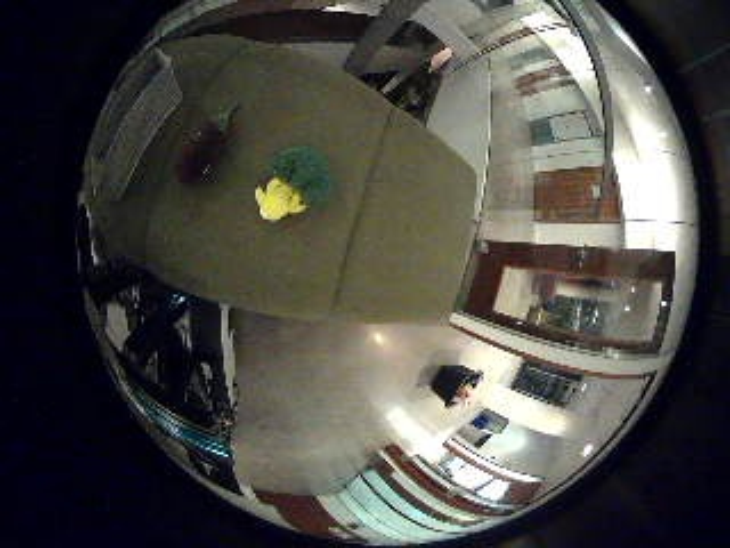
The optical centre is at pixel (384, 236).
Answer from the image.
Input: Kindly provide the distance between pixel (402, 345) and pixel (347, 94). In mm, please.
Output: about 1522 millimeters
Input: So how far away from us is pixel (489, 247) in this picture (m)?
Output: about 1.591 meters
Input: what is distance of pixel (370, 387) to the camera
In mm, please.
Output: about 1025 millimeters
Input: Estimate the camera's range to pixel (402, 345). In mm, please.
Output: about 1171 millimeters
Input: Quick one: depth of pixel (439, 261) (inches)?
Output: about 26.1 inches
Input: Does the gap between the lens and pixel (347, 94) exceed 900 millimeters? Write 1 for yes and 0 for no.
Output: 0
